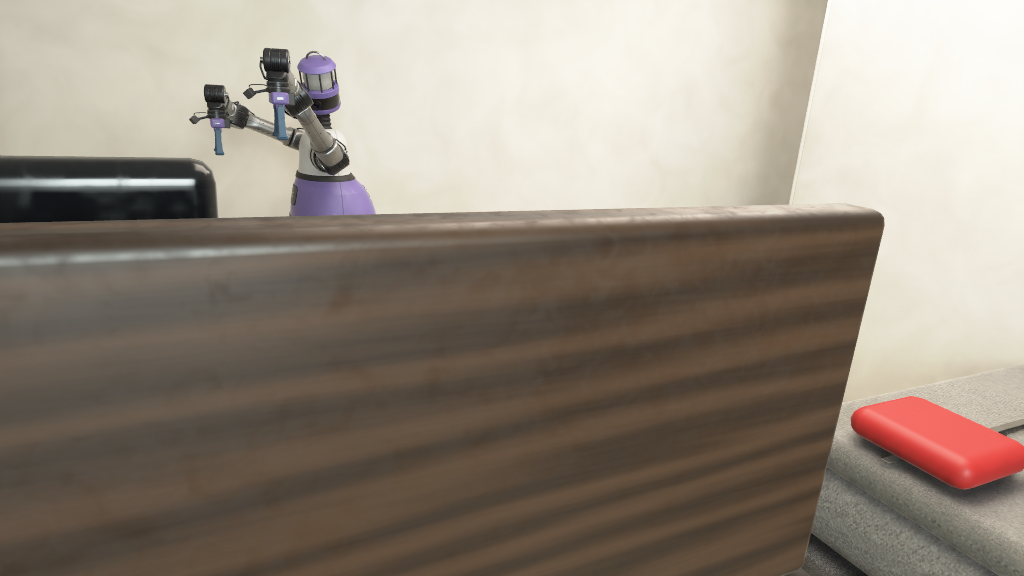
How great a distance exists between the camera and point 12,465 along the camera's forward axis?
0.504m

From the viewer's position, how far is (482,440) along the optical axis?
691 millimetres

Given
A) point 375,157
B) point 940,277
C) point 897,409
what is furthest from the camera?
point 375,157

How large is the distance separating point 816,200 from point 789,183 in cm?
173.2

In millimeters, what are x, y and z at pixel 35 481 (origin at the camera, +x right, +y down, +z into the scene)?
(-376, 153, 515)

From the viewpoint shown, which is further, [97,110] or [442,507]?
[97,110]

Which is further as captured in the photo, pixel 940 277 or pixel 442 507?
pixel 940 277

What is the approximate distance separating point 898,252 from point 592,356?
307.3cm

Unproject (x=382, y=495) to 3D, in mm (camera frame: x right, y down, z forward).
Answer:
(-130, 209, 658)

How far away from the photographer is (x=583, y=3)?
3.996 meters

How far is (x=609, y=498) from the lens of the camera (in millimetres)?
801

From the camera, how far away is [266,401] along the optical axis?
0.577m

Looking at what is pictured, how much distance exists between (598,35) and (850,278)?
3592mm

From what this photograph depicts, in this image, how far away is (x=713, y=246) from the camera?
752 mm

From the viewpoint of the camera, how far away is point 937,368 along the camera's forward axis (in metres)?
3.067

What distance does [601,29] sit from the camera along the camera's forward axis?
161.42 inches

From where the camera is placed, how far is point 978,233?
2.864m

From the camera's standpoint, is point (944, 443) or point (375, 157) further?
point (375, 157)

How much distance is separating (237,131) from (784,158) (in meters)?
3.951

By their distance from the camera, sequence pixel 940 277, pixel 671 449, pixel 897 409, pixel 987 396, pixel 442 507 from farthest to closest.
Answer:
pixel 940 277 → pixel 987 396 → pixel 897 409 → pixel 671 449 → pixel 442 507

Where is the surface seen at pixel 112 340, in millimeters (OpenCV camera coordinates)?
(-311, 41, 508)

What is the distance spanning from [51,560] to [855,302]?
0.945 m
